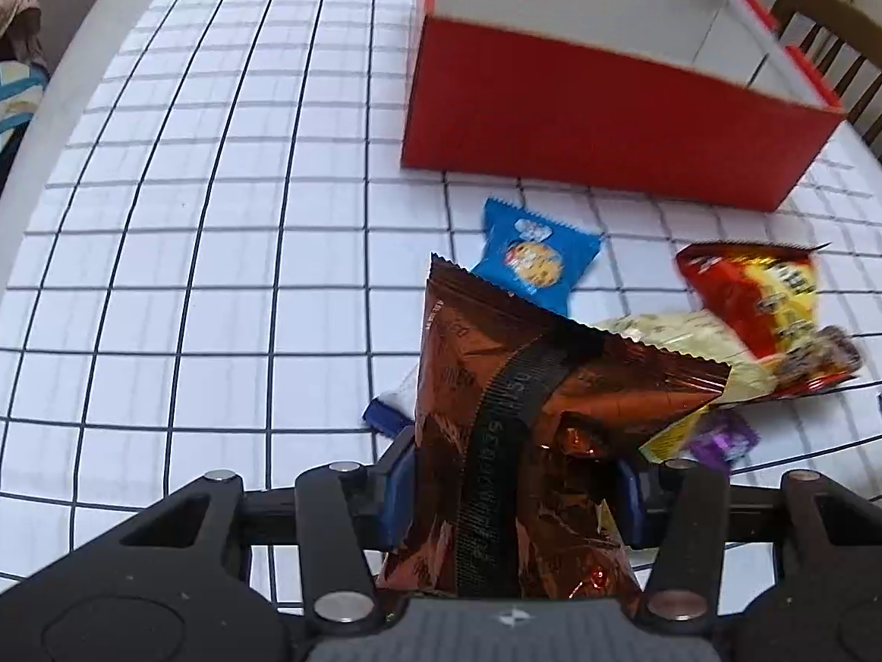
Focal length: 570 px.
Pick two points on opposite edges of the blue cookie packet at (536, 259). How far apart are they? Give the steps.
True size ≈ 5.5 cm
Edges: (485, 240), (582, 276)
Size in the image = √((582 − 485)² + (276 − 240)²) = 103 px
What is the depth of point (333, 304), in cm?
27.5
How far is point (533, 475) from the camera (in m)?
0.119
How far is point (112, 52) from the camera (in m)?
0.346
